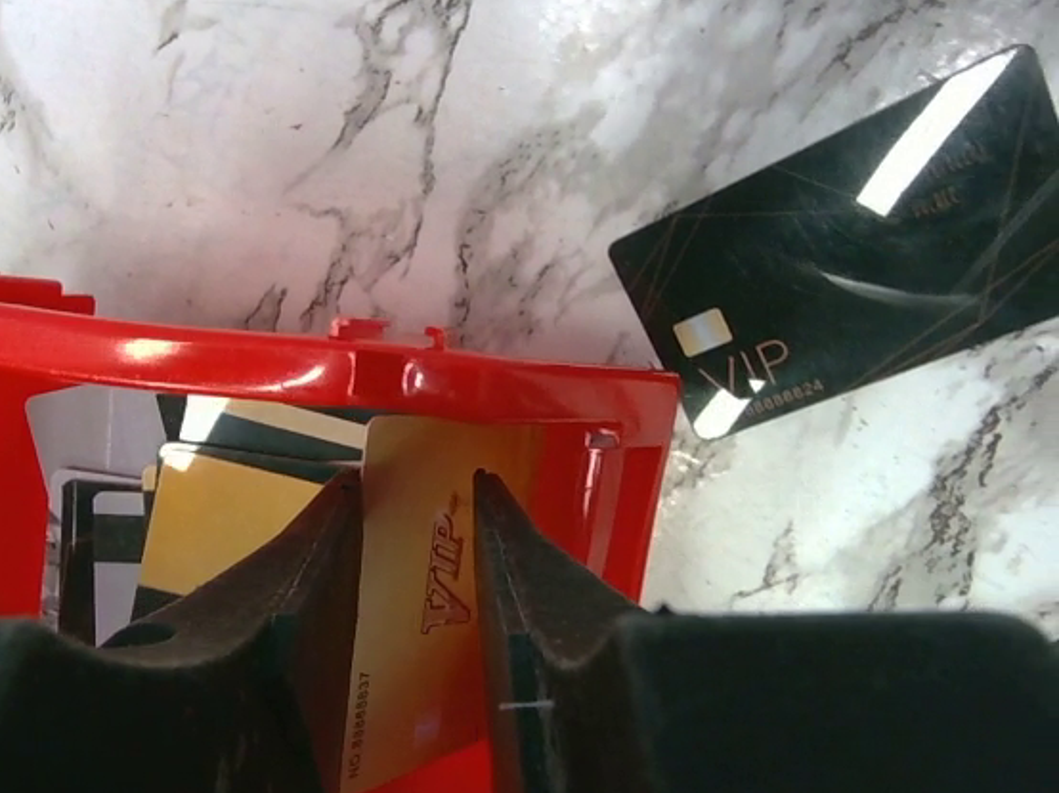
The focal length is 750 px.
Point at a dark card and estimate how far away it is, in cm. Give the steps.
Position in the image: (891, 247)
Opposite edges: (816, 144), (923, 362)
Size in the image = √((923 - 816)² + (362 - 144)²) = 243 px
Real size ≈ 5.3 cm
Depth = focal length · real size / size in the image = 750 · 5.3 / 243 = 16.4 cm
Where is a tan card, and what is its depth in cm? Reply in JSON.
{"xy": [415, 704], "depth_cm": 14.6}
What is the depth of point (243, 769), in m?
0.066
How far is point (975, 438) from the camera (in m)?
0.165
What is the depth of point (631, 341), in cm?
17.8
